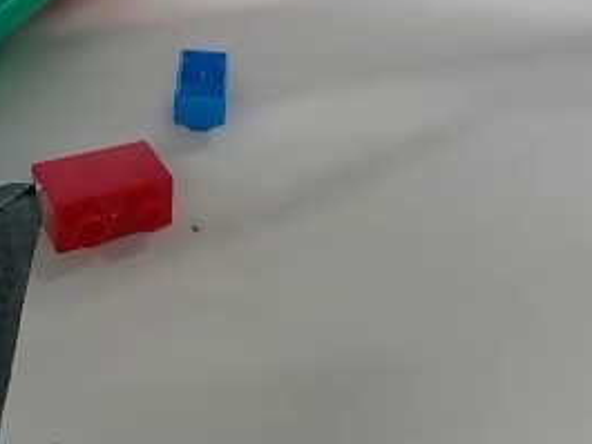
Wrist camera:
Find the distance between the spot at pixel (18, 309) and the camera.
A. 6 in
B. 4 in
Answer: B
How far back from the lens is the spot at pixel (70, 237)?
A. 18 in
B. 35 in
C. 9 in
Answer: C
Give me the range from the camera to the spot at pixel (74, 54).
A. 6 in
B. 23 in
C. 3 in
D. 12 in
Answer: D
